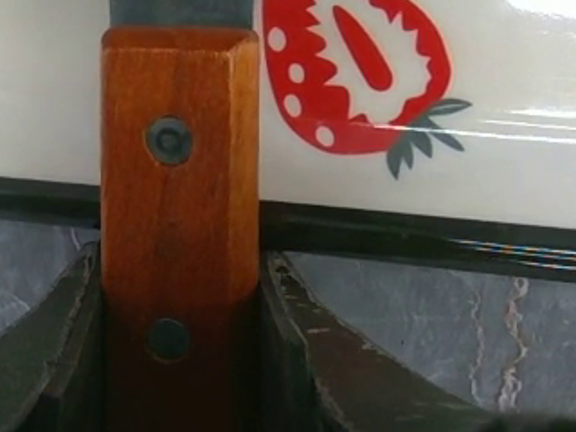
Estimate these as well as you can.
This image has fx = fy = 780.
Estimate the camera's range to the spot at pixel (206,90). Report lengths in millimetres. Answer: Roughly 104 millimetres
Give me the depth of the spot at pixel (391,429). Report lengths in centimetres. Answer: Roughly 6.9 centimetres
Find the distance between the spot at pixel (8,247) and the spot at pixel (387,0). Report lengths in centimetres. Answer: Roughly 9.9 centimetres
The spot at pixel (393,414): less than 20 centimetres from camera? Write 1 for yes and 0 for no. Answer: 1
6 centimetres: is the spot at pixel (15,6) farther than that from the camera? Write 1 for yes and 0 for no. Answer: 1
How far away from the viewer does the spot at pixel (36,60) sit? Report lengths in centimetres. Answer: Roughly 14.3 centimetres
